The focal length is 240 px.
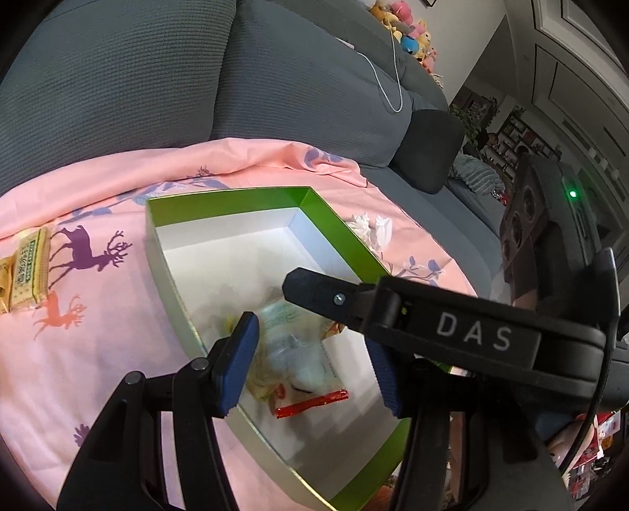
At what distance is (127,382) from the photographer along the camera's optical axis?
58 mm

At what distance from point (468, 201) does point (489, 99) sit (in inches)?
131.48

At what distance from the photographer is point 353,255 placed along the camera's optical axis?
0.267 metres

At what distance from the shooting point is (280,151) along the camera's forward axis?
0.388 m

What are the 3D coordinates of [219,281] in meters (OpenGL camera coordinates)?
(-0.098, -0.024, -0.234)

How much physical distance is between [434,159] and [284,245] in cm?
73.9

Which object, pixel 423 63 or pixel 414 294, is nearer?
pixel 414 294

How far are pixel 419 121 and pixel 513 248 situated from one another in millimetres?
808

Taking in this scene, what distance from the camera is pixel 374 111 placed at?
1.783 feet

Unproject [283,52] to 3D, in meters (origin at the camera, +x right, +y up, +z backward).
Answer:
(-0.057, 0.370, -0.315)

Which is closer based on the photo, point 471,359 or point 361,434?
point 471,359

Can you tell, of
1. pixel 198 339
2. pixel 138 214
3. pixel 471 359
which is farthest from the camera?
pixel 138 214

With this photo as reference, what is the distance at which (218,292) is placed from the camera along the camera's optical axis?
22.7 cm

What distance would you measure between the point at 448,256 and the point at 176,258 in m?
0.519

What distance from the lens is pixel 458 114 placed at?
134.8cm

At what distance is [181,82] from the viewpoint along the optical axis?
253mm

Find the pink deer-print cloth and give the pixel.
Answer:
[98, 354]

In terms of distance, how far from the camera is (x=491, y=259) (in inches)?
28.40
